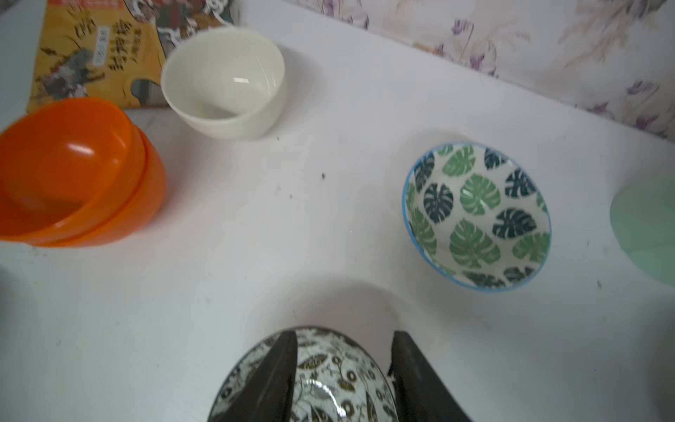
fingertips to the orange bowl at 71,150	0.278 meters.
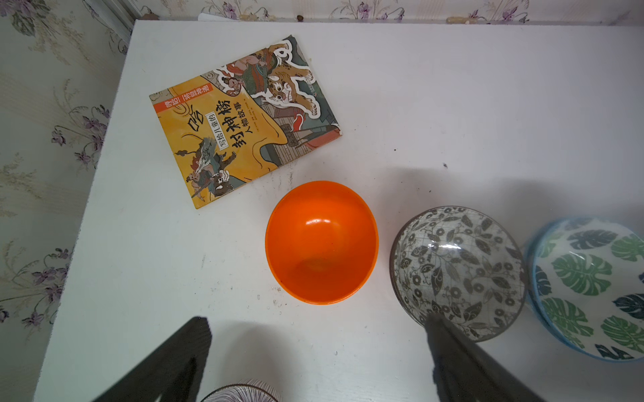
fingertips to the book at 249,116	0.304 meters.
